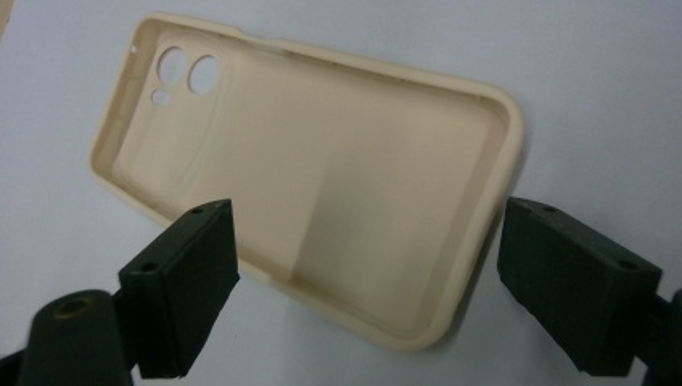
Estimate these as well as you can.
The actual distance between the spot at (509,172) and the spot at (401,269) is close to 4.4 centimeters.
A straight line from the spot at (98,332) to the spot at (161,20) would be 15.5 centimeters long.
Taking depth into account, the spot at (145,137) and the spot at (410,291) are 13.9 centimeters apart.
